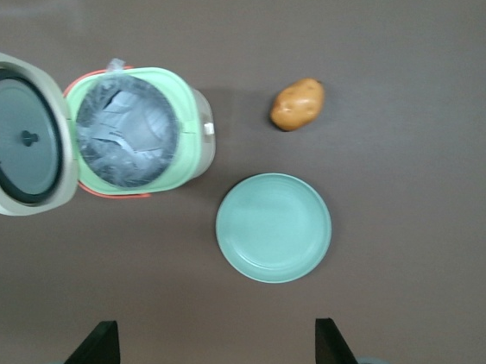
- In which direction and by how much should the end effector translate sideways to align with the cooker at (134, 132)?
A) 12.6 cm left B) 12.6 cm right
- A
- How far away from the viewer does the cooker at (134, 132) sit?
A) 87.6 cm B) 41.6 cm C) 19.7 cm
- B
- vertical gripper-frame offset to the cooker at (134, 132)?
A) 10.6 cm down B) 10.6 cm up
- B
